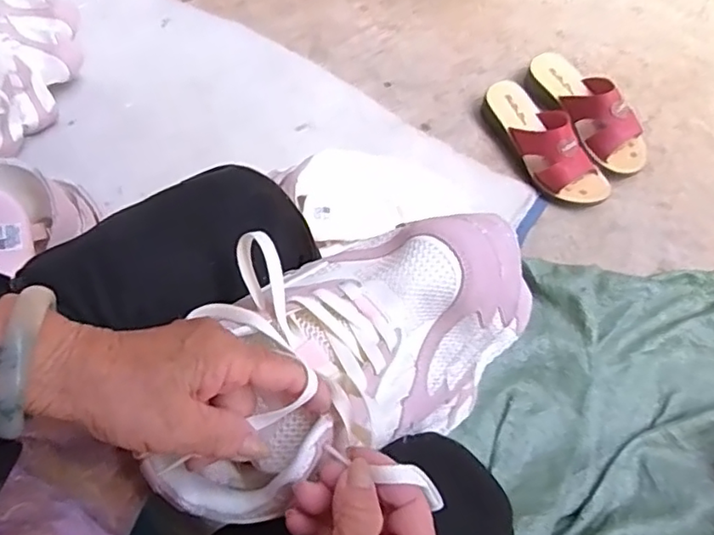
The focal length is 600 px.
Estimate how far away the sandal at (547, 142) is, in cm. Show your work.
Endpoints: (500, 80), (591, 205)
Actual size ≈ 22.3 cm
Size in pixels = √((591 − 500)² + (205 − 80)²) = 155 px
Distance = focal length × actual size ÷ size in pixels = 600 × 22.3 ÷ 155 = 86.3 cm
